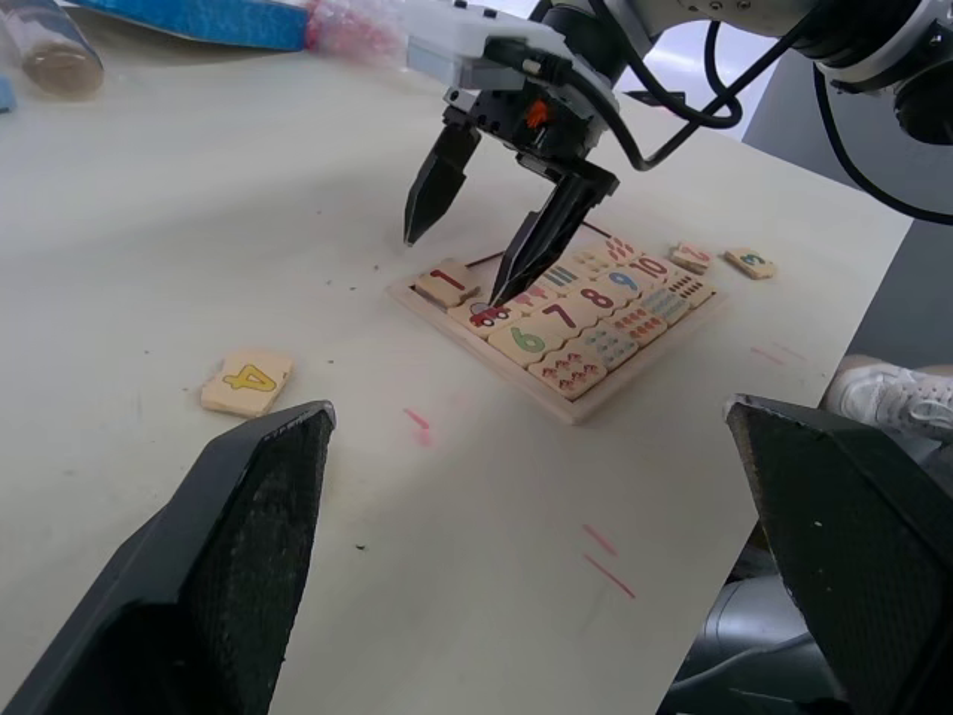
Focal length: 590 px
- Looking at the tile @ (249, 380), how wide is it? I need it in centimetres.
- A grasp on the tile @ (249, 380) requires a jaw opening of about 2.7 centimetres.
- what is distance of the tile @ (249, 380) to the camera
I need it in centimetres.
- The depth of the tile @ (249, 380) is 23.9 centimetres.
